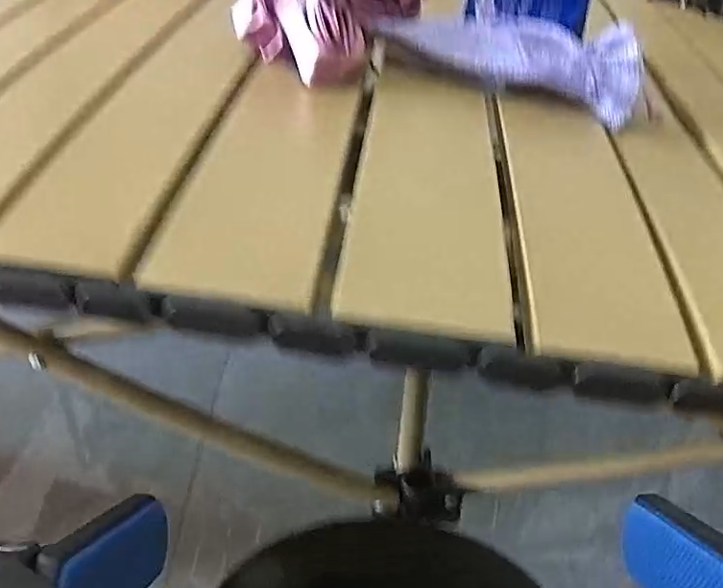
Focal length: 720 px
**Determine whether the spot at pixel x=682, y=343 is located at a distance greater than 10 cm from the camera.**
yes

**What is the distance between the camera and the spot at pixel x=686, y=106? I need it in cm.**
~39.0 cm

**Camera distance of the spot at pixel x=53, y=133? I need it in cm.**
~28.0 cm

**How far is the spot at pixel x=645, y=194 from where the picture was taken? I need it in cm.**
~28.9 cm

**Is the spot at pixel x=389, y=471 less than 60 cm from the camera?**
yes

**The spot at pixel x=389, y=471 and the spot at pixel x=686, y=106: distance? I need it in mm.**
~277 mm

